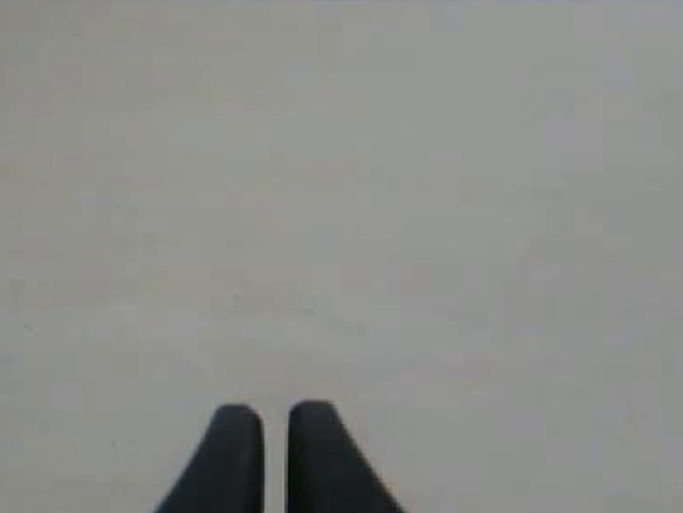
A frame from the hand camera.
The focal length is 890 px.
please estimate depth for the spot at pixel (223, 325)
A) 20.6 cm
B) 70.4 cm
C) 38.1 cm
C

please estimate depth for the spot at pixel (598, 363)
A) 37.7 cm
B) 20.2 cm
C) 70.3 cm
A

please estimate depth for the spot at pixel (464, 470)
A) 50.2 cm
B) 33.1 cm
B

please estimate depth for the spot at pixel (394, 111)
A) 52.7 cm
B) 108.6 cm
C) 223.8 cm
A

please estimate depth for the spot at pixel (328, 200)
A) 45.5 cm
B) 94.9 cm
A

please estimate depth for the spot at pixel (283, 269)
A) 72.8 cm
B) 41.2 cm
B

